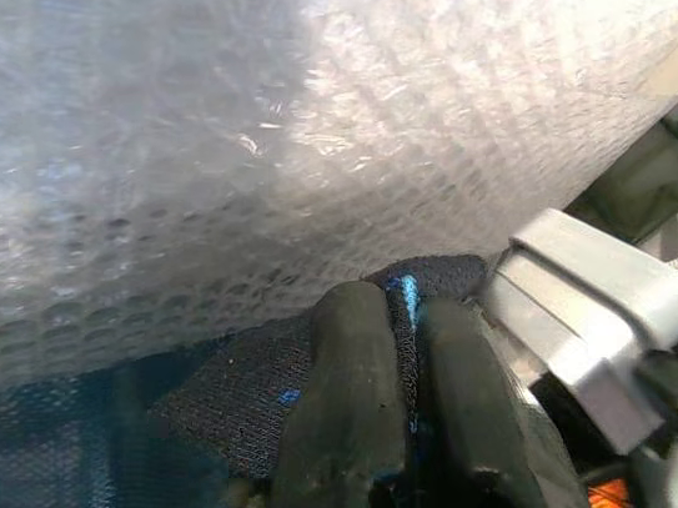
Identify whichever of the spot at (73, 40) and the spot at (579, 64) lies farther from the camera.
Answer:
the spot at (579, 64)
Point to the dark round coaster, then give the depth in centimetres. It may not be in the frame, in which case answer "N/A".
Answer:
N/A
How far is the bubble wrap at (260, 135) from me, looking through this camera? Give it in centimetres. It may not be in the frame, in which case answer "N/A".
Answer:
approx. 10.2 cm
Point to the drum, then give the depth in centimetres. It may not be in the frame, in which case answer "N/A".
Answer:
N/A
